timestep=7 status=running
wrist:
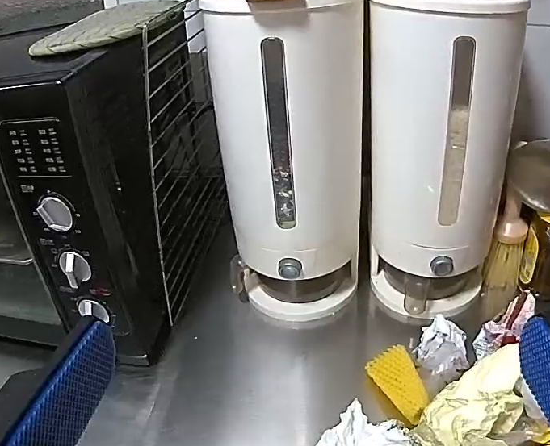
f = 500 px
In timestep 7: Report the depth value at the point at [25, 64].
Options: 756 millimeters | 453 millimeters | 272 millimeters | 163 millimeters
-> 453 millimeters
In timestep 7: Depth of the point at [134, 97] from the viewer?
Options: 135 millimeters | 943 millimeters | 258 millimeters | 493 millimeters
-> 493 millimeters
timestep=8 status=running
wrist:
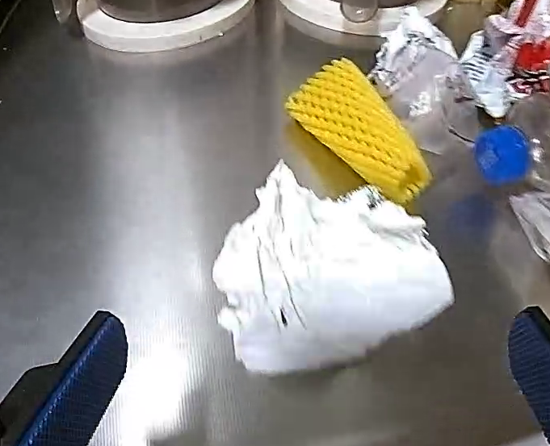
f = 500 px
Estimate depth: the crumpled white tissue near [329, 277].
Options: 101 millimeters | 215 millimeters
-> 215 millimeters
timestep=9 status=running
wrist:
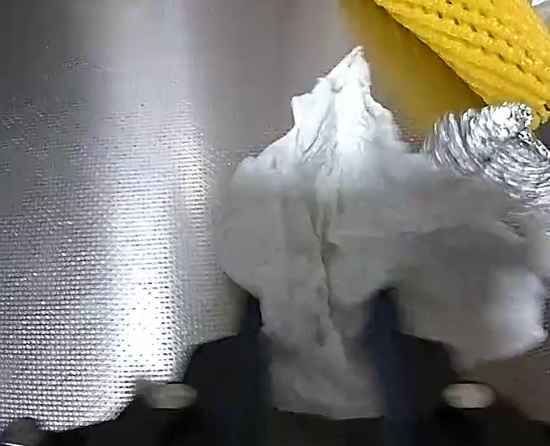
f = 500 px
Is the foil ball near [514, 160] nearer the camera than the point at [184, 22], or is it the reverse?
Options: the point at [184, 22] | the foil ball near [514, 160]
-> the foil ball near [514, 160]
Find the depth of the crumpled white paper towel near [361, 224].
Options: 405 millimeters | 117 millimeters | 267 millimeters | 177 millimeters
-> 117 millimeters
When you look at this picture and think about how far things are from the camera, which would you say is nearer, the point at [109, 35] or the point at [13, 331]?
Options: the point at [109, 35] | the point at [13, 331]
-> the point at [13, 331]
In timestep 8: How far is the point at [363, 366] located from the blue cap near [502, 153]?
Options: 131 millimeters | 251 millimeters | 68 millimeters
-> 131 millimeters
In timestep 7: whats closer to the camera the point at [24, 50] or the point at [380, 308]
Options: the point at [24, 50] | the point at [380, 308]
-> the point at [24, 50]
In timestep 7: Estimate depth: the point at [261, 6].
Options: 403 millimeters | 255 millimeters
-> 403 millimeters
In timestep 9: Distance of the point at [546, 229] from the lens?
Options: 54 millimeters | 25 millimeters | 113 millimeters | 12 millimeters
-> 113 millimeters
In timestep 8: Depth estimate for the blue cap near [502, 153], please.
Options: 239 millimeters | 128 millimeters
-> 239 millimeters
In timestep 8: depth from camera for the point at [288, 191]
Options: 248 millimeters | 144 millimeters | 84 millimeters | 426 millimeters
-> 248 millimeters
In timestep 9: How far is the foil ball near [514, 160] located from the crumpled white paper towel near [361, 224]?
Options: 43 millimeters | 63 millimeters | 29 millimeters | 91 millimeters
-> 43 millimeters
